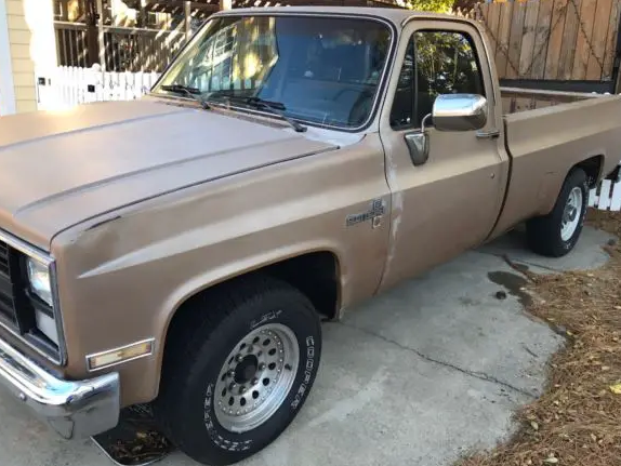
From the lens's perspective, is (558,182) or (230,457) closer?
(230,457)

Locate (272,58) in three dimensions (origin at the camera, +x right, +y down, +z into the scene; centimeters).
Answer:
(-23, -106, 365)

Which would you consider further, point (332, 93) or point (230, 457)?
point (332, 93)

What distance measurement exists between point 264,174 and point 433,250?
151 centimetres

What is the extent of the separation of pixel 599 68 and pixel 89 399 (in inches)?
363

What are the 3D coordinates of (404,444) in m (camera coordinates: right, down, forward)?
(0.47, 1.07, 3.08)

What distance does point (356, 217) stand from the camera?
3015 mm

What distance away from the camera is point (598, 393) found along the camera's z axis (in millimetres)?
3532

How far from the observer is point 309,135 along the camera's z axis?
123 inches

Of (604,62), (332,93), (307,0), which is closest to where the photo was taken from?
(332,93)

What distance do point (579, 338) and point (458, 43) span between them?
2.16 m

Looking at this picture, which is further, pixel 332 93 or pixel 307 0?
pixel 307 0

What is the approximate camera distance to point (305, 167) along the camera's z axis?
9.16ft

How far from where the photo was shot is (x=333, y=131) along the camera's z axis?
319cm

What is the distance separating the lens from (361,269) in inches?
124

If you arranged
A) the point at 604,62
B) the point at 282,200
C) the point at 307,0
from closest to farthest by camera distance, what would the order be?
the point at 282,200, the point at 604,62, the point at 307,0

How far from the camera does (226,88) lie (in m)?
3.70

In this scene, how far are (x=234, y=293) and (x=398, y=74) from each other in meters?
1.58

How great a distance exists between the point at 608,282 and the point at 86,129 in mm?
4332

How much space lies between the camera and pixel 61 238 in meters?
2.03

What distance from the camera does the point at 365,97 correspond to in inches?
129

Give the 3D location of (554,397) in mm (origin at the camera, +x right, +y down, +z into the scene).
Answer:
(1390, 937, 3481)

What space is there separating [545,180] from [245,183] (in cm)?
309
